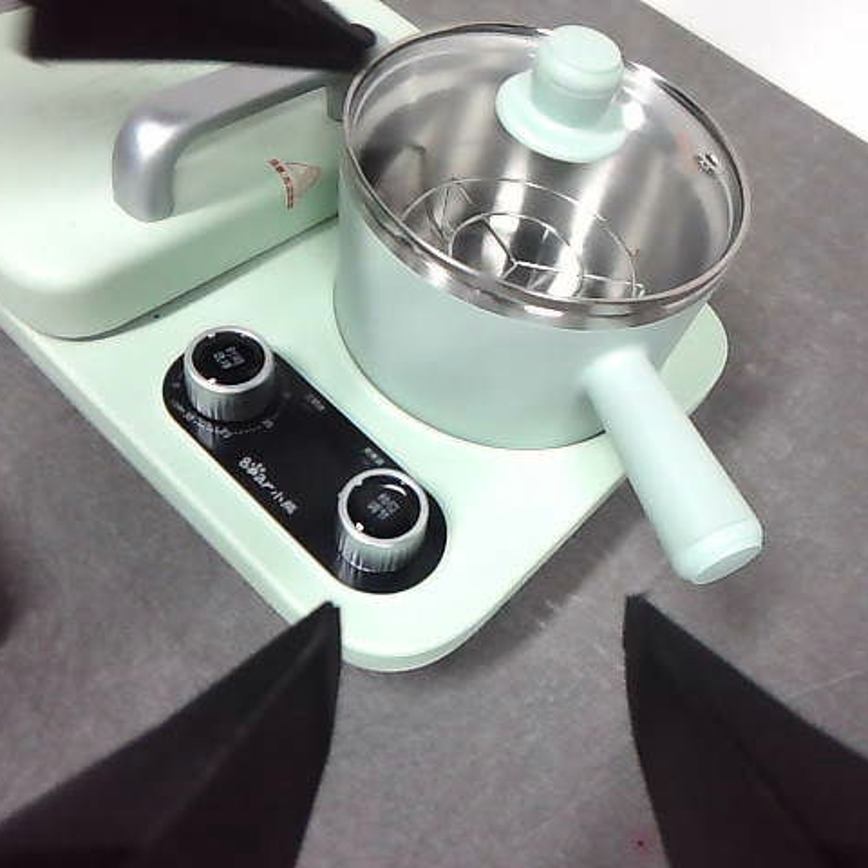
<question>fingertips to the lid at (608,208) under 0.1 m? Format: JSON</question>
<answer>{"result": false}</answer>
